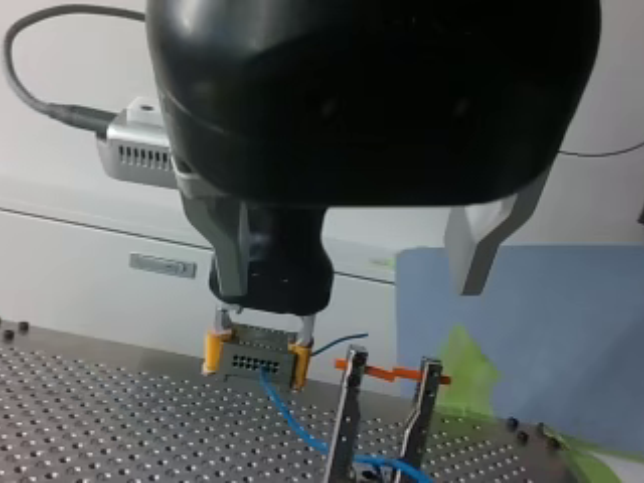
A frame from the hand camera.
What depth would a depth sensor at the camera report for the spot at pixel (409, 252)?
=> 1087 mm.
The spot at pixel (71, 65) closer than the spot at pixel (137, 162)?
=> No.
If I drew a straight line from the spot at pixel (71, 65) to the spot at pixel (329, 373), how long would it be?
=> 704 mm.
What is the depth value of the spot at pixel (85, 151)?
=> 1111 mm.
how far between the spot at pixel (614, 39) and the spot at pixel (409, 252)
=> 549 mm.
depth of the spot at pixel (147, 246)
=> 1068 mm.
